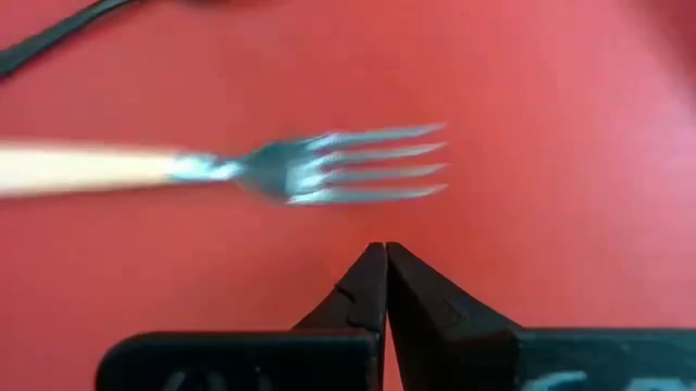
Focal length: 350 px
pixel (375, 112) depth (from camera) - 5.3 in
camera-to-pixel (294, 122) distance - 5.4 in
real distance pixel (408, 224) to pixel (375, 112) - 1.8 in
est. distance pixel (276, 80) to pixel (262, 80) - 0.2 in
